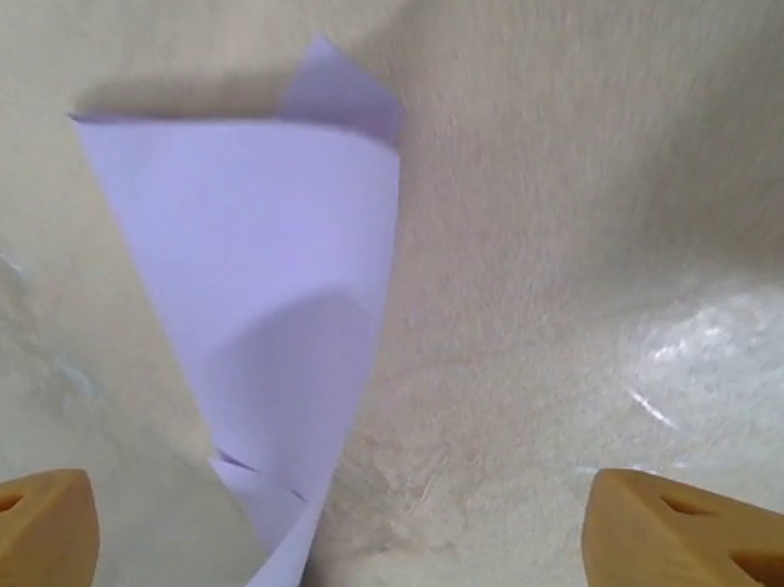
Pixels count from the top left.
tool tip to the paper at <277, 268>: 2.5 inches
